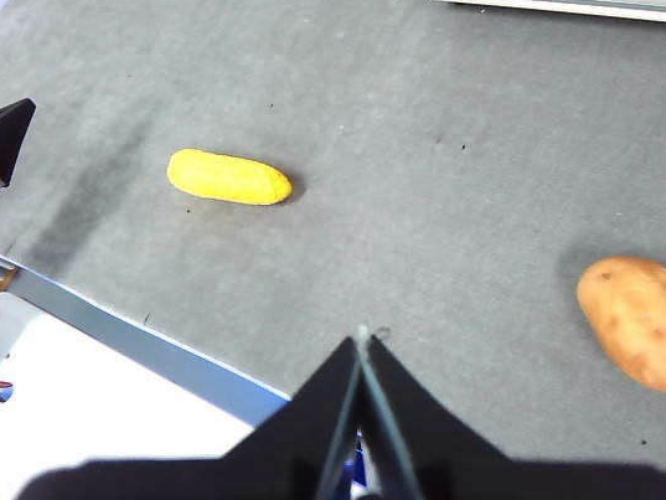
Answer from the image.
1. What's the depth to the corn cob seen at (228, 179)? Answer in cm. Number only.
51.6
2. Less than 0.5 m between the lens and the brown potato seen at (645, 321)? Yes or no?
Yes.
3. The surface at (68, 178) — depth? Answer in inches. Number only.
25.7
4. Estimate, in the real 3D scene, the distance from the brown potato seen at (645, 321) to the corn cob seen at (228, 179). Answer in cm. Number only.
35.6
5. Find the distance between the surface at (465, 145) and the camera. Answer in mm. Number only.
485
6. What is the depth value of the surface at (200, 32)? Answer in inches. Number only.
26.6
